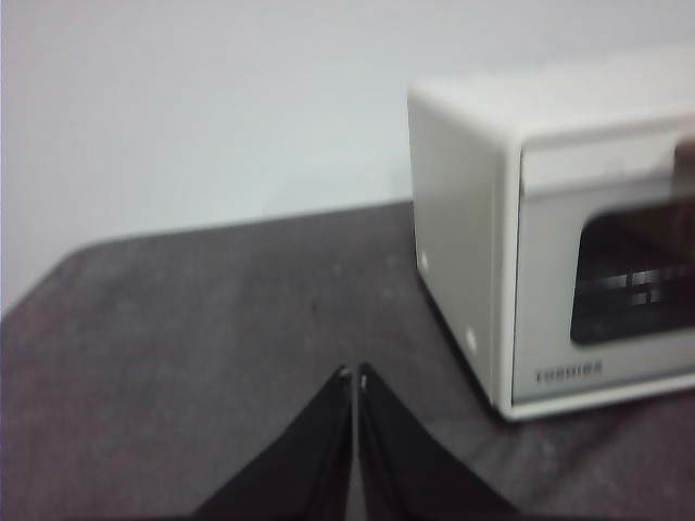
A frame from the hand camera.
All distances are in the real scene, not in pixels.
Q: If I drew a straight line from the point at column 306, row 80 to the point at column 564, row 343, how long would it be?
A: about 0.500 m
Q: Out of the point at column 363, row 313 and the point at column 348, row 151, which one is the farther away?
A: the point at column 348, row 151
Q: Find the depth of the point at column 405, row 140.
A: about 0.700 m
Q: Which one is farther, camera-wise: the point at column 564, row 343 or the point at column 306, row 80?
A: the point at column 306, row 80
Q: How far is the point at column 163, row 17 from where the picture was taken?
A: about 0.605 m
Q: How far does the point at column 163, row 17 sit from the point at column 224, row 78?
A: about 0.095 m
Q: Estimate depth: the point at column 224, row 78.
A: about 0.641 m
